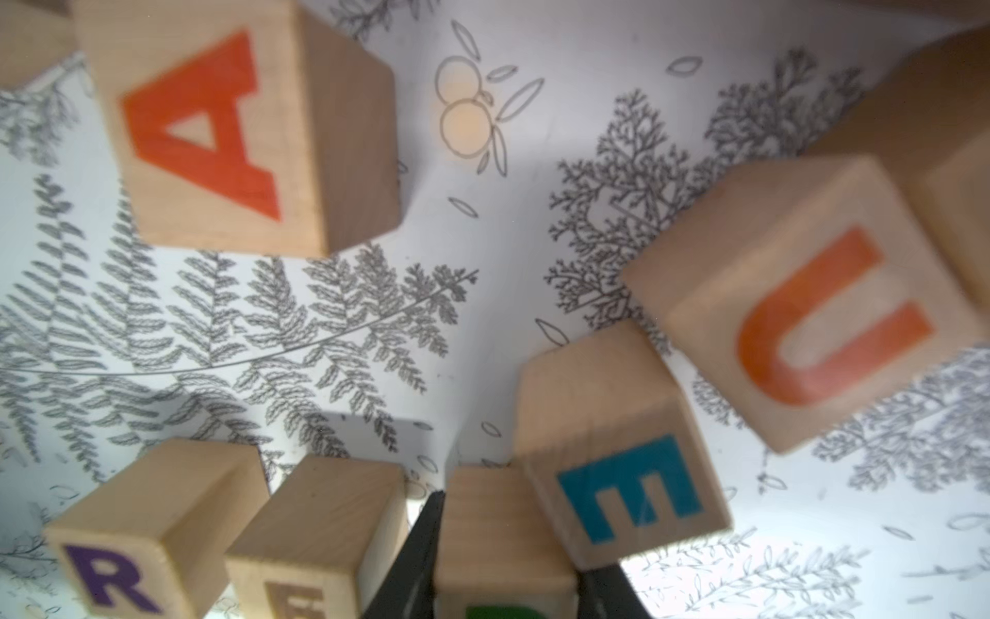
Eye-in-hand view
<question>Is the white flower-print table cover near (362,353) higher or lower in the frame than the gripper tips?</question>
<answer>Higher</answer>
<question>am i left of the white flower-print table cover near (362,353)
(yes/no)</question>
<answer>No</answer>
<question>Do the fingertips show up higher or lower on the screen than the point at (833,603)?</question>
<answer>Higher</answer>
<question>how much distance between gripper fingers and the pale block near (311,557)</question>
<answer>46 mm</answer>
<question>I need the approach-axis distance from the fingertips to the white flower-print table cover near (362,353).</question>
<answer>12 mm</answer>
